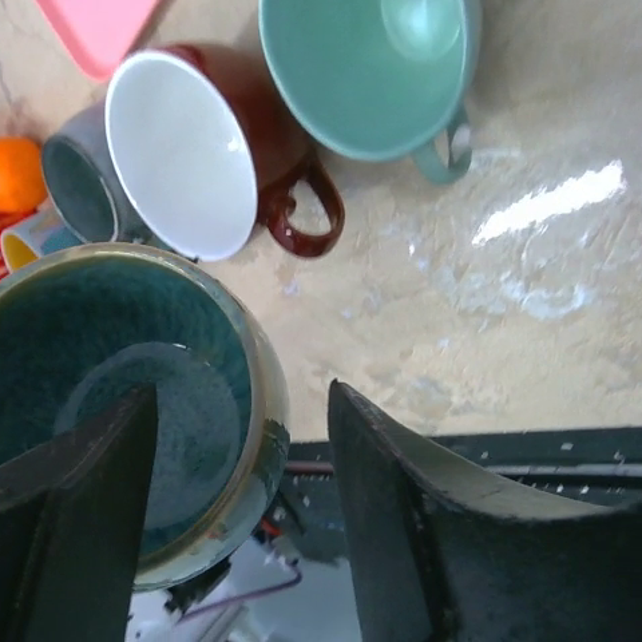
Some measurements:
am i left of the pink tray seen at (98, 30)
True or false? false
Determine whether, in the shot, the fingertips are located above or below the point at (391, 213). The fingertips appear below the point at (391, 213) in the shot.
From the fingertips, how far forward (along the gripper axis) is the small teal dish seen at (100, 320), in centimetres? Measured along the approach axis, the fingertips are short of the small teal dish seen at (100, 320) by 2.6 centimeters.
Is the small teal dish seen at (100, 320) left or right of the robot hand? Relative to my fingers, the small teal dish seen at (100, 320) is on my left.
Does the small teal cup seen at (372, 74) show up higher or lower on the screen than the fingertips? In the camera image, the small teal cup seen at (372, 74) appears higher than the fingertips.
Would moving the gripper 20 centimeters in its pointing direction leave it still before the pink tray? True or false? true
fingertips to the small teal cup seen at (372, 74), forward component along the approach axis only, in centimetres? The forward offset of the small teal cup seen at (372, 74) from the gripper's fingertips along the tool axis is 16.1 centimeters.
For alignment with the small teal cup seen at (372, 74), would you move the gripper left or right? The side of the gripper that the small teal cup seen at (372, 74) is on is the right.
